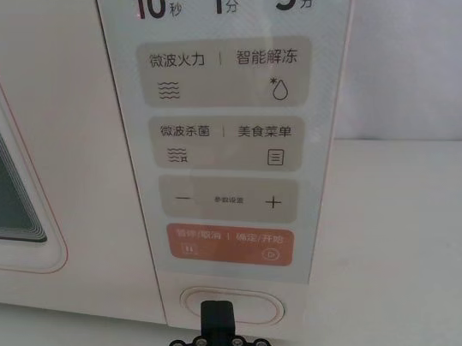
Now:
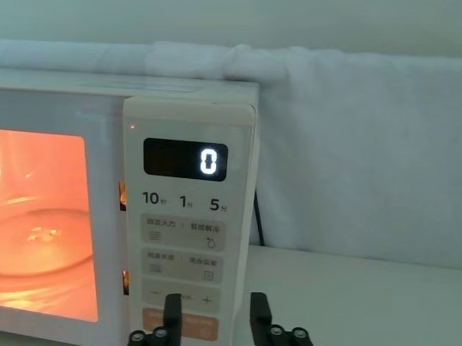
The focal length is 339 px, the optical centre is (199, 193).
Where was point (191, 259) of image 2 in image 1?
[242, 128]
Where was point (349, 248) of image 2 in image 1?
[432, 130]
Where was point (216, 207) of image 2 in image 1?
[290, 1]
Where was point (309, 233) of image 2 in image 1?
[378, 115]
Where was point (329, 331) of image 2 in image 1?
[426, 235]
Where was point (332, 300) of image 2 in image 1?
[420, 195]
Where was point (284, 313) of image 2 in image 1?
[359, 217]
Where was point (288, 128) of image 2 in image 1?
out of view
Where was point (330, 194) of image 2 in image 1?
[412, 55]
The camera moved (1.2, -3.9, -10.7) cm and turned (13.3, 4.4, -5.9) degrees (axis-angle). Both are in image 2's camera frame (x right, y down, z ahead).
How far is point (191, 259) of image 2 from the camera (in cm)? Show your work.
Same point in image 1: (242, 128)
Lens distortion: small
Corrected for the turn = (242, 128) rotated by (-13.3, -4.4, 5.9) degrees = (218, 211)
Shift in y = 211 - 259 = -48 px
Pixels from centre = 211 - 193 = 18 px
Depth = (focal length × move down - pixels from centre × move ahead) / shift = (339 × (-3.9) - 18 × (-10.7)) / (-48) = (-1322.1 - (-192.6)) / (-48) = -1129.5 / (-48) = 23.5 cm
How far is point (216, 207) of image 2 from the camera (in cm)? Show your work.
Same point in image 1: (290, 1)
Lens distortion: small
Corrected for the turn = (290, 1) rotated by (-13.3, -4.4, 5.9) degrees = (269, 104)
Shift in y = 104 - 207 = -103 px
Pixels from centre = 104 - 193 = -89 px
Depth = (focal length × move down - pixels from centre × move ahead) / shift = (339 × (-3.9) - (-89) × (-10.7)) / (-103) = (-1322.1 - 952.3) / (-103) = -2274.4 / (-103) = 22.1 cm
